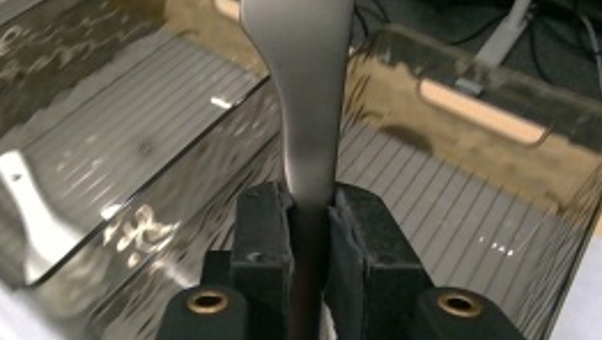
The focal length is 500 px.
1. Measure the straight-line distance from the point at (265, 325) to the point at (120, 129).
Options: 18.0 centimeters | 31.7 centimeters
31.7 centimeters
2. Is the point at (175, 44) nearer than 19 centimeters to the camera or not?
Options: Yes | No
No
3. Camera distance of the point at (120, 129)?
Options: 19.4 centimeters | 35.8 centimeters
35.8 centimeters
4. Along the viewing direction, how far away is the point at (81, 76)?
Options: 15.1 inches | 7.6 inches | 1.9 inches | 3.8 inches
15.1 inches
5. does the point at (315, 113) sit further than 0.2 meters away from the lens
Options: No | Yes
No
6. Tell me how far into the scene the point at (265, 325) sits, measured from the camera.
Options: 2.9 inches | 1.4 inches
2.9 inches
